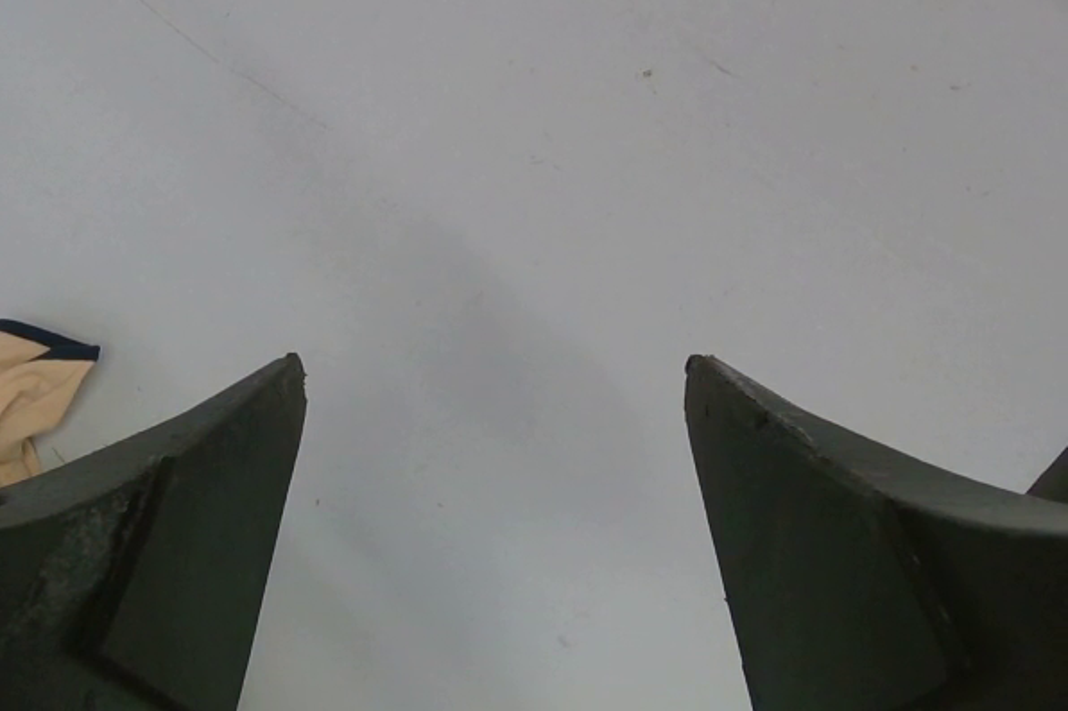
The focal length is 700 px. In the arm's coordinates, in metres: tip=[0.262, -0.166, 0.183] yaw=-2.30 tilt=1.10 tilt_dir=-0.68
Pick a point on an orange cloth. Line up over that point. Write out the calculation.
Orange cloth: at (11, 389)
Going straight down, the gripper lands at: (535, 410)
Error right in the picture: about -0.228 m
Error up in the picture: about 0.009 m
Picture right, in the arm's axes = (cos(yaw), sin(yaw)) = (cos(-2.30), sin(-2.30)) = (-0.666, -0.746)
Picture up, in the arm's axes = (-sin(yaw), cos(yaw)) = (0.746, -0.666)
Move = error right * picture right + error up * picture up = -0.228 * (-0.666, -0.746) + 0.009 * (0.746, -0.666) = (0.159, 0.164) m
Goal = tip + move = (0.262, -0.166) + (0.159, 0.164) = (0.421, -0.002) m
Distance to move = sqrt(0.159^2 + 0.164^2) = 0.228 m
Lined up before moving (within 0.02 m)? 0.228 >= 0.02, so no
